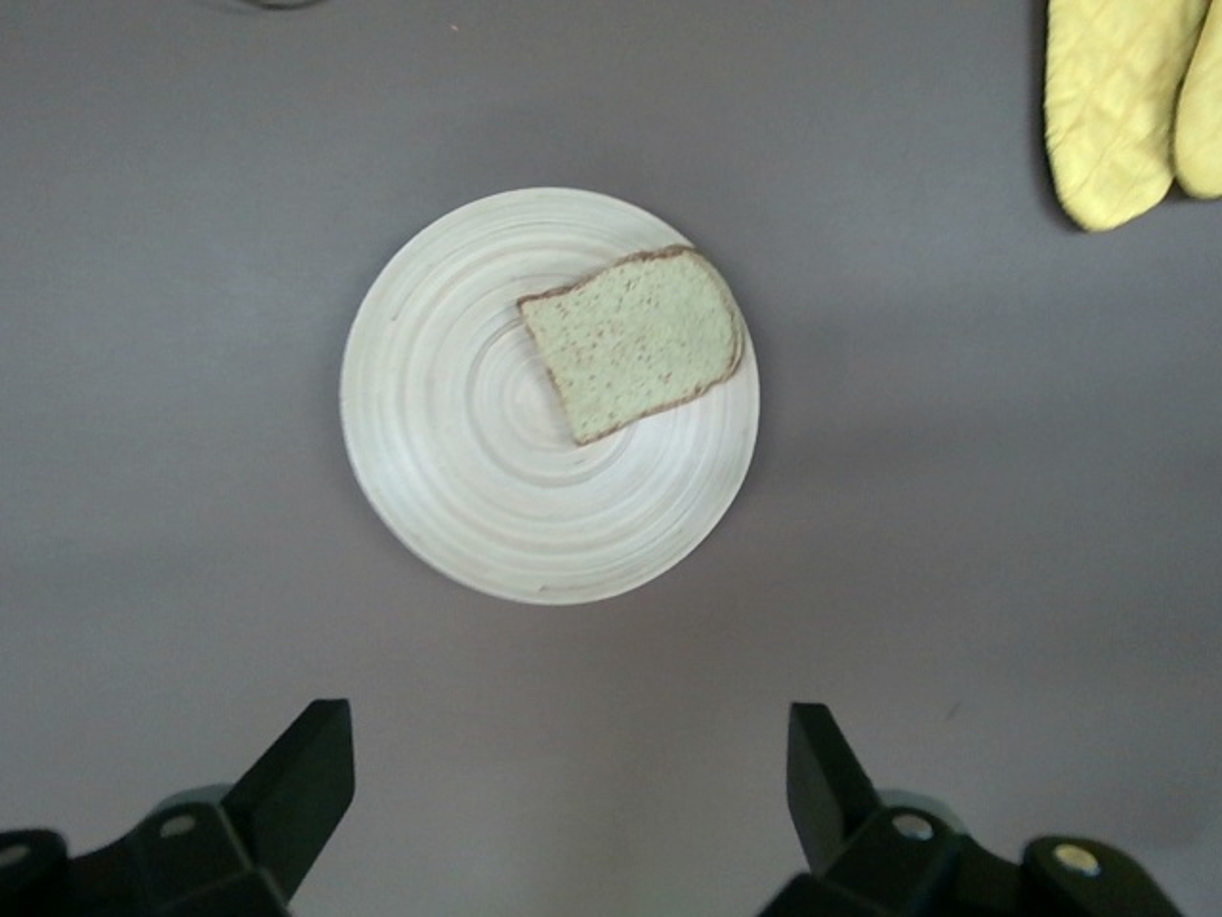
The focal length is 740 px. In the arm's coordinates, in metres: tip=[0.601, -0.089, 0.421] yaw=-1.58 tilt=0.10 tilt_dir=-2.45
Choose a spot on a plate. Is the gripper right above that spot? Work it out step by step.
Plate: pixel (464, 457)
Where the gripper would land: (569, 459)
Error right in the picture ≈ -0.080 m
Error up in the picture ≈ 0.004 m
Picture right, in the arm's axes = (cos(yaw), sin(yaw)) = (cos(-1.58), sin(-1.58)) = (-0.009, -1.000)
Picture up, in the arm's axes = (-sin(yaw), cos(yaw)) = (1.000, -0.009)
Move = error right × picture right + error up × picture up = -0.080 × (-0.009, -1.000) + 0.004 × (1.000, -0.009) = (0.005, 0.080) m
Target = tip + move = (0.601, -0.089) + (0.005, 0.080) = (0.606, -0.009) m
Length of the move = √(0.005² + 0.080²) = 0.080 m
Lined up (within 0.02 m)? 0.080 ≥ 0.02, so no
